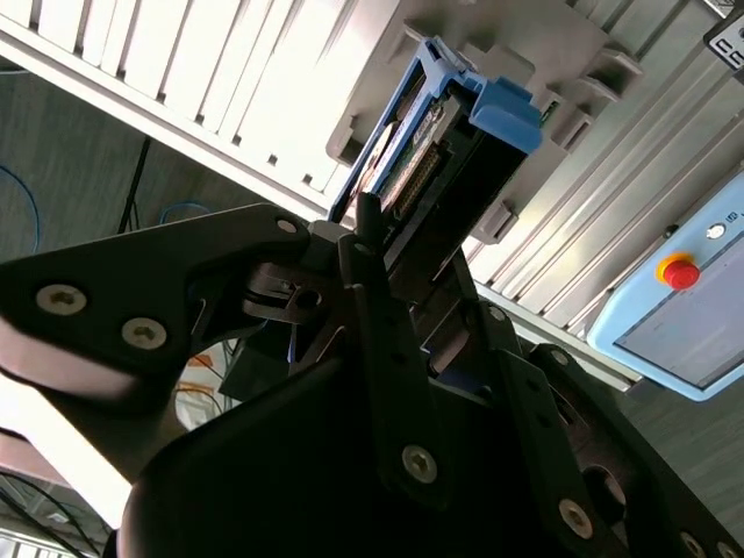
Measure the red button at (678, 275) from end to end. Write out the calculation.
Actual size ≈ 3.5 cm
Endpoints: (668, 257), (686, 288)
Apparent size = √((686 − 668)² + (288 − 257)²) = 36 px
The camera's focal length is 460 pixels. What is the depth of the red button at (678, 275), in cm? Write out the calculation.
Depth = focal length × actual size / apparent size = 460 × 3.5 / 36 = 44.7 cm
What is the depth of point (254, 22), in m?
0.403
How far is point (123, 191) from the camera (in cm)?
137.5
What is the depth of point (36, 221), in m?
1.444
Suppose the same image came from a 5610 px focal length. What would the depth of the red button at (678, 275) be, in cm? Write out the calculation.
Depth = focal length × actual size / apparent size = 5610 × 3.5 / 36 = 545.4 cm
